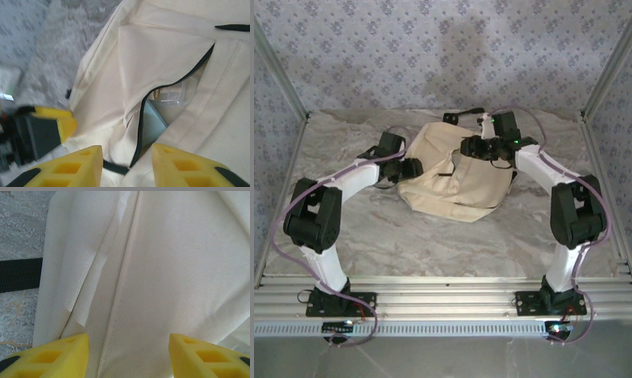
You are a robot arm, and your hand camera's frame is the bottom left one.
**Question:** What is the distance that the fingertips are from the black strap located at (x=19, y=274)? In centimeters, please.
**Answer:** That's about 10.4 cm.

